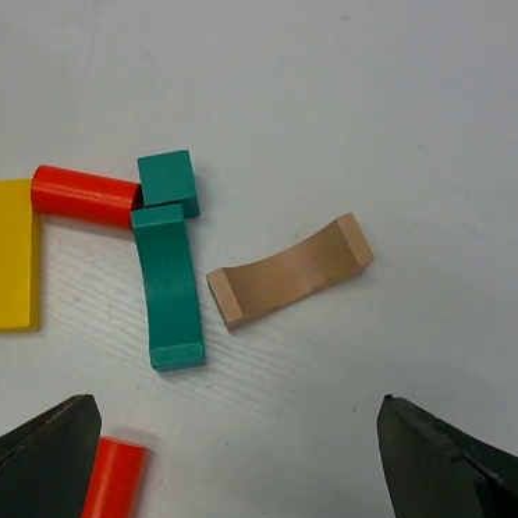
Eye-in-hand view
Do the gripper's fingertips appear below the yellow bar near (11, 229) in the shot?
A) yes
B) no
A
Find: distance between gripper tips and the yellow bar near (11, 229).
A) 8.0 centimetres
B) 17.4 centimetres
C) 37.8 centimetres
B
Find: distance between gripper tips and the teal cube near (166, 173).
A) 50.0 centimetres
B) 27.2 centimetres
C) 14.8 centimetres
C
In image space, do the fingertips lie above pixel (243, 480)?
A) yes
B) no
A
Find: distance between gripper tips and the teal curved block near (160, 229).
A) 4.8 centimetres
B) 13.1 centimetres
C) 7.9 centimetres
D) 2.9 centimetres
B
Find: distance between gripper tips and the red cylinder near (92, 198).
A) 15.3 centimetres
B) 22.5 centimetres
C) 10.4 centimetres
A
